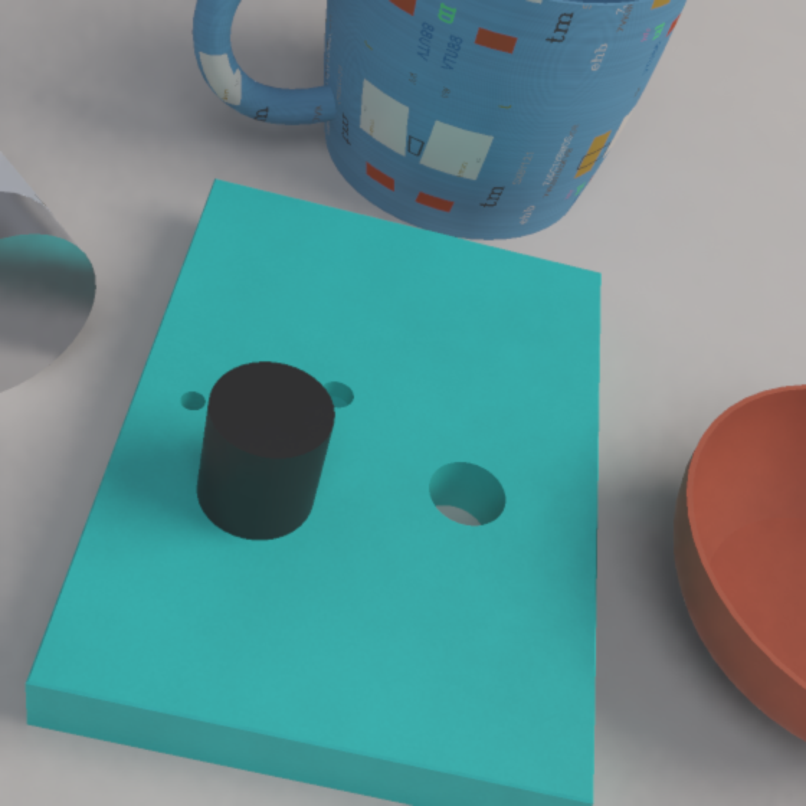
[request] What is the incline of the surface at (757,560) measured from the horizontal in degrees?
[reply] About 0°.
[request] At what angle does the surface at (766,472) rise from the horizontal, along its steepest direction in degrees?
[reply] About 53°.
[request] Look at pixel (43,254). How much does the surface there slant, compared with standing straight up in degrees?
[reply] About 0°.
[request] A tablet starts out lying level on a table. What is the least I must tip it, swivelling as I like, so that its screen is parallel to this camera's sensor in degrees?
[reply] About 43°.
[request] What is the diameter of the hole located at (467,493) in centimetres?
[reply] About 1.8 centimeters.
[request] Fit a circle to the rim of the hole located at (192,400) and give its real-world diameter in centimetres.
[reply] About 0.6 centimeters.
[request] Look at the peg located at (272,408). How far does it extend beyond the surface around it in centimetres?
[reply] About 2.7 centimeters.
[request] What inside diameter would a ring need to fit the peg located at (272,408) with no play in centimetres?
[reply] About 2.5 centimeters.
